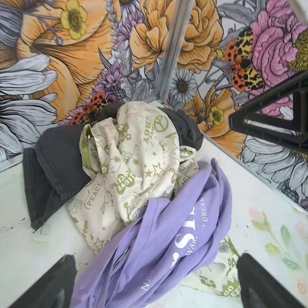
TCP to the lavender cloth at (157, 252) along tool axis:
146 mm
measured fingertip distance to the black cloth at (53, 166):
363 mm
